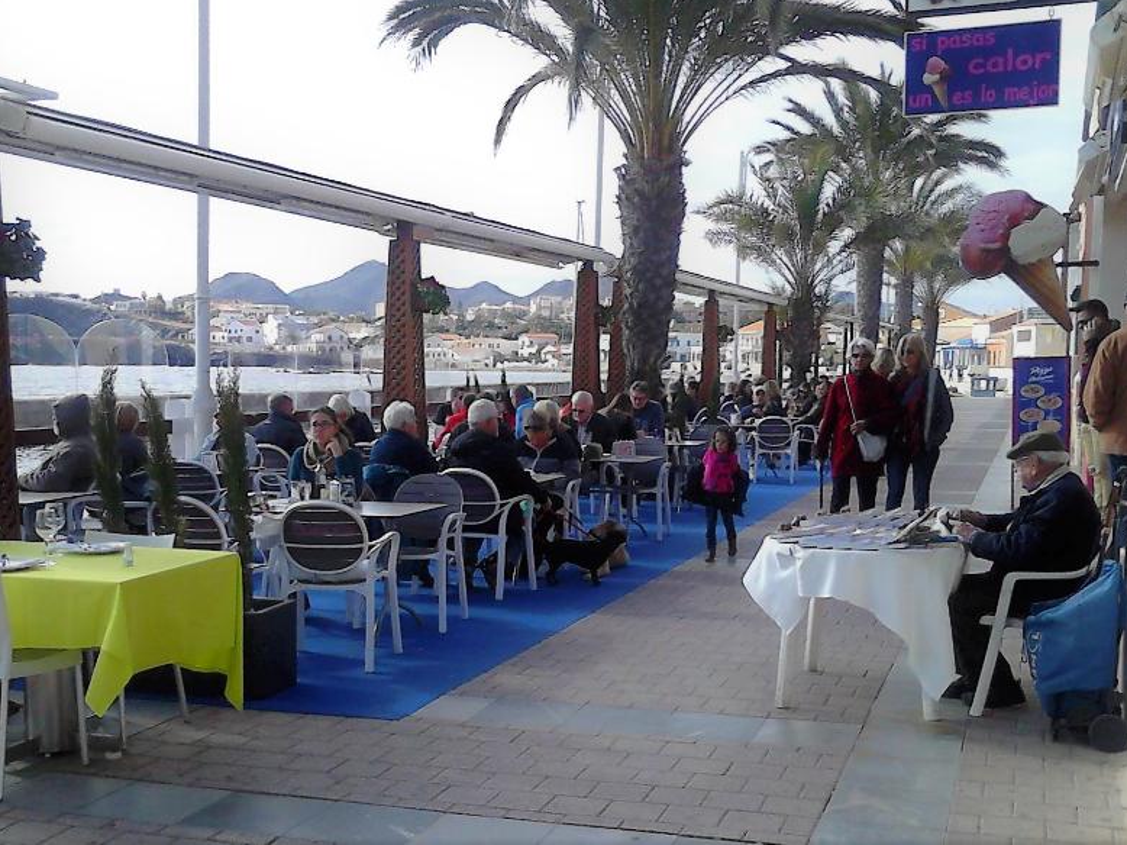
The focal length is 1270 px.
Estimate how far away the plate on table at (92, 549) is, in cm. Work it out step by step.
Endpoints: (47, 547), (127, 547)
Actual size ≈ 34.1 cm
Apparent size = 127 − 47 = 80 px
Distance from the camera = focal length × actual size / apparent size = 1270 × 34.1 / 80 = 541.3 cm
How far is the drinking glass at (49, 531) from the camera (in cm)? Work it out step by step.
Endpoints: (51, 505), (52, 551)
Actual size ≈ 20.1 cm
Apparent size = √((52 − 51)² + (551 − 505)²) = 46 px
Distance from the camera = focal length × actual size / apparent size = 1270 × 20.1 / 46 = 554.9 cm
